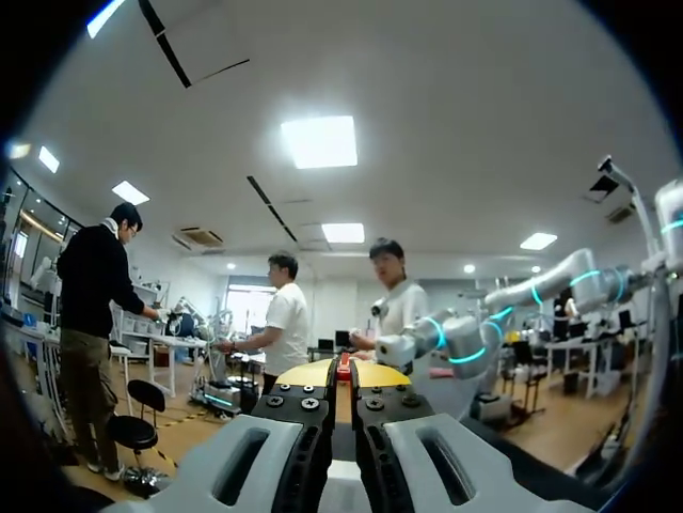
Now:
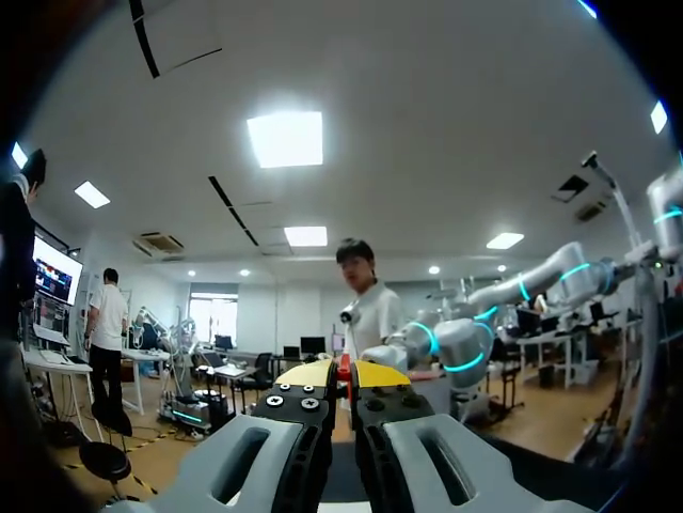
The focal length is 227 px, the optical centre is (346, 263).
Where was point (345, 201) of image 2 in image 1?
[380, 200]
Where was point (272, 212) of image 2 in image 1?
[310, 209]
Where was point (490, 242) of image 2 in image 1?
[523, 242]
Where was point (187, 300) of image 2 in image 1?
[225, 292]
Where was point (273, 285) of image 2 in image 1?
[311, 279]
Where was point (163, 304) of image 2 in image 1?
[202, 294]
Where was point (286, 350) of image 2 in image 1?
[321, 342]
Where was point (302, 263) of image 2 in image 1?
[340, 259]
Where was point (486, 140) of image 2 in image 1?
[514, 139]
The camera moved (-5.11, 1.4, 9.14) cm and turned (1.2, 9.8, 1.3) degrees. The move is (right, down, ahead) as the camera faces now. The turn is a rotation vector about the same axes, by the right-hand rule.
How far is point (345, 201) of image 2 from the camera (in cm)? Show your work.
Match in image 1: (380, 200)
Lens distortion: small
With the camera's turn undone = (380, 200) rotated by (-1.2, -9.8, -1.3) degrees = (339, 205)
Shift in x = 339 - 345 = -6 px, too small to triangulate
Depth ≈ 257.1 cm
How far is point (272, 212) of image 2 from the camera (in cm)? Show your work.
Match in image 1: (310, 209)
Lens distortion: small
With the camera's turn undone = (310, 209) rotated by (-1.2, -9.8, -1.3) degrees = (268, 213)
Shift in x = 268 - 272 = -4 px, too small to triangulate
Depth ≈ 266.1 cm
